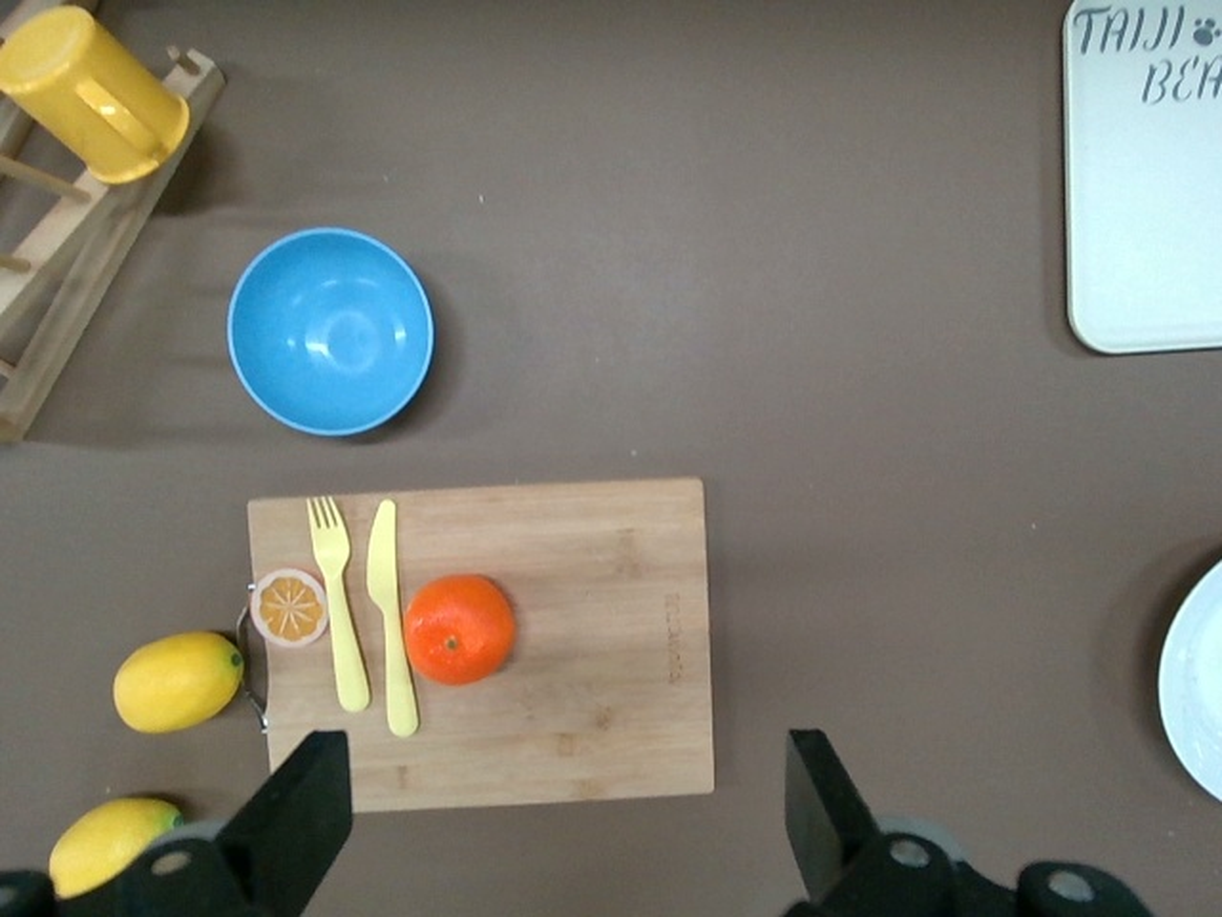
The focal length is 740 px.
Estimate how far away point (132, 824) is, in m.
0.52
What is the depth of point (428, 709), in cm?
54.6
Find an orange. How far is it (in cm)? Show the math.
Position in the image: (461, 629)
Edge pixels: (403, 630), (514, 630)
Apparent size = 514 - 403 = 111 px
Physical size: about 7.3 cm
Depth = focal length * physical size / apparent size = 740 * 7.3 / 111 = 48.7 cm
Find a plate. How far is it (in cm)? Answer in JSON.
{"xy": [1190, 669], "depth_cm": 54.9}
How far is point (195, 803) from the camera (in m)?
0.56
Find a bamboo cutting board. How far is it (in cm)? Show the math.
Position in the image: (596, 711)
Edge pixels: (268, 656), (706, 636)
Apparent size = sqrt((706 - 268)^2 + (656 - 636)^2) = 438 px
Physical size: about 32.2 cm
Depth = focal length * physical size / apparent size = 740 * 32.2 / 438 = 54.4 cm
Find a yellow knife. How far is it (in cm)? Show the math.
Position in the image: (384, 558)
Edge pixels: (376, 510), (402, 736)
Apparent size = sqrt((402 - 376)^2 + (736 - 510)^2) = 227 px
Physical size: about 16.7 cm
Depth = focal length * physical size / apparent size = 740 * 16.7 / 227 = 54.4 cm
